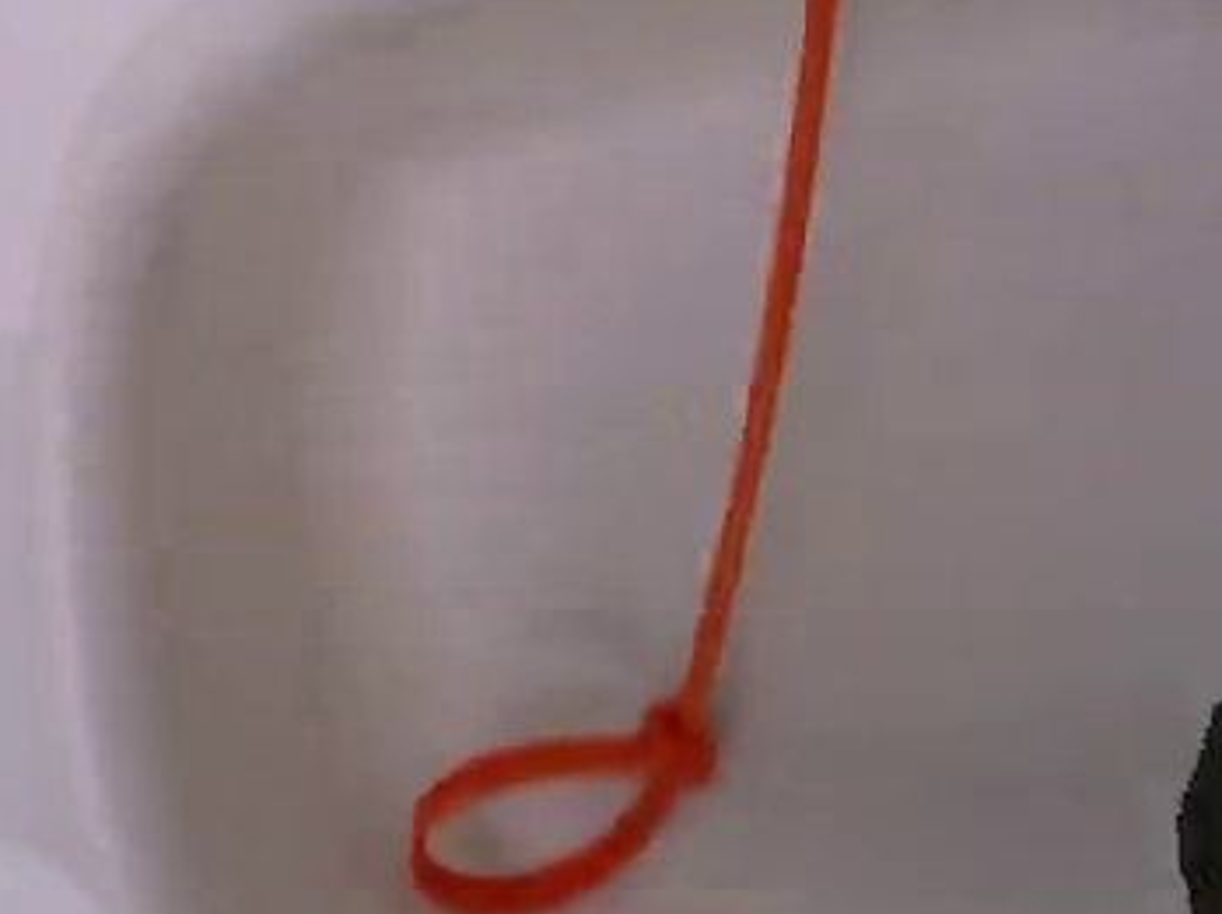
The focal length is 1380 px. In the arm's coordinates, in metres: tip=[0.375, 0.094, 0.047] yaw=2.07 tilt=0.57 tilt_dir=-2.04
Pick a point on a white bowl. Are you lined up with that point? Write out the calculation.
White bowl: at (1157, 313)
Spot straight below the gripper: (767, 573)
Gap right in the image ≈ 0.045 m
Gap up in the image ≈ 0.032 m
Image right, in the arm's axes = (cos(yaw), sin(yaw)) = (cos(2.07), sin(2.07)) = (-0.479, 0.878)
Image up, in the arm's axes = (-sin(yaw), cos(yaw)) = (-0.878, -0.479)
Move = gap right × image right + gap up × image up = 0.045 × (-0.479, 0.878) + 0.032 × (-0.878, -0.479) = (-0.050, 0.024) m
Goal = tip + move = (0.375, 0.094) + (-0.050, 0.024) = (0.325, 0.118) m
Distance to move = √((-0.050)² + 0.024²) = 0.055 m
Lined up (within 0.02 m)? 0.055 ≥ 0.02, so no
